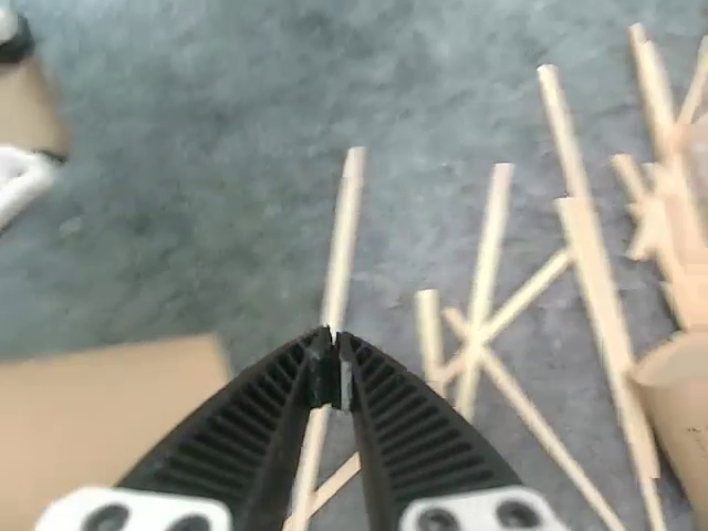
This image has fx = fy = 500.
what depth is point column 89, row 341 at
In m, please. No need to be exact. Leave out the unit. 0.18
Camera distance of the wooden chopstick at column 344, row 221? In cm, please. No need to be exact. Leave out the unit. 21
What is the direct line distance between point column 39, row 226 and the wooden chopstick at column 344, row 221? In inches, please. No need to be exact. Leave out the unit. 4
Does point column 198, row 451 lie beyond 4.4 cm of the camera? yep
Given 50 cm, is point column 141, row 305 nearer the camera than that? yep
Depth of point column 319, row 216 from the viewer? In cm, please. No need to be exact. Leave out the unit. 20
